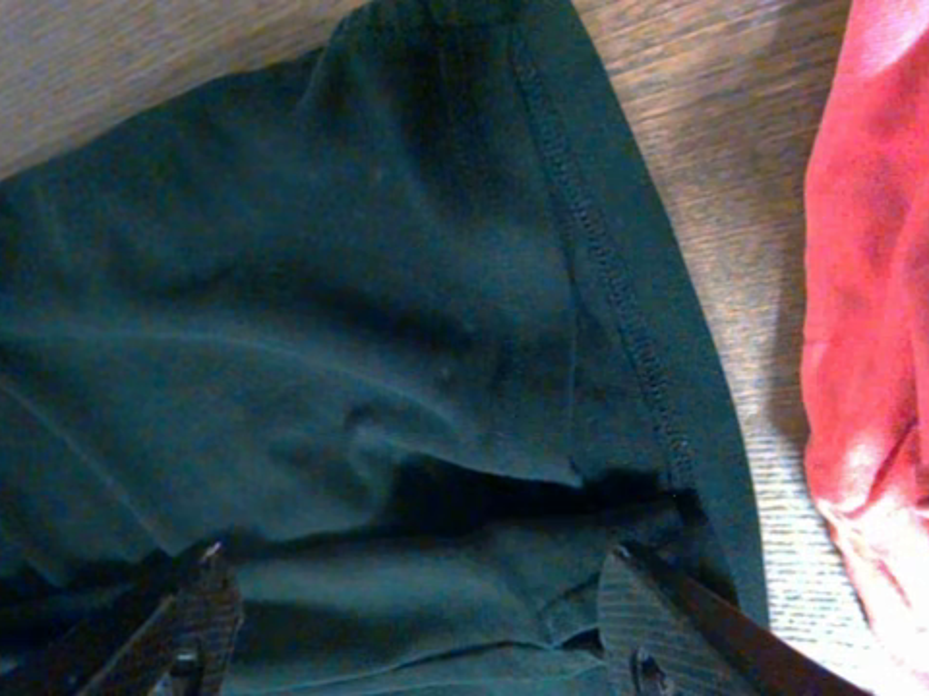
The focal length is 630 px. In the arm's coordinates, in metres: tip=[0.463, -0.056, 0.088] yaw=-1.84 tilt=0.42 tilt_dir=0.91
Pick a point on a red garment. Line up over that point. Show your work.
Red garment: at (920, 350)
Where the gripper would land: (541, 390)
Offset right in the picture: about 0.070 m
Offset up in the picture: about 0.031 m
Picture right, in the arm's axes = (cos(yaw), sin(yaw)) = (cos(-1.84), sin(-1.84)) = (-0.266, -0.964)
Picture up, in the arm's axes = (-sin(yaw), cos(yaw)) = (0.964, -0.266)
Move = offset right * picture right + offset up * picture up = 0.070 * (-0.266, -0.964) + 0.031 * (0.964, -0.266) = (0.011, -0.076) m
Goal = tip + move = (0.463, -0.056) + (0.011, -0.076) = (0.474, -0.132) m
Distance to move = sqrt(0.011^2 + (-0.076)^2) = 0.077 m
Lined up already (within 0.02 m)? 0.077 >= 0.02, so no
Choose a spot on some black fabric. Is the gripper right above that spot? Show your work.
Black fabric: at (300, 331)
Where the gripper would land: (541, 390)
Offset right in the picture: about -0.075 m
Offset up in the picture: about 0.010 m
Picture right, in the arm's axes = (cos(yaw), sin(yaw)) = (cos(-1.84), sin(-1.84)) = (-0.266, -0.964)
Picture up, in the arm's axes = (-sin(yaw), cos(yaw)) = (0.964, -0.266)
Move = offset right * picture right + offset up * picture up = -0.075 * (-0.266, -0.964) + 0.010 * (0.964, -0.266) = (0.030, 0.070) m
Goal = tip + move = (0.463, -0.056) + (0.030, 0.070) = (0.493, 0.014) m
Distance to move = sqrt(0.030^2 + 0.070^2) = 0.076 m
Lined up (within 0.02 m)? 0.076 >= 0.02, so no
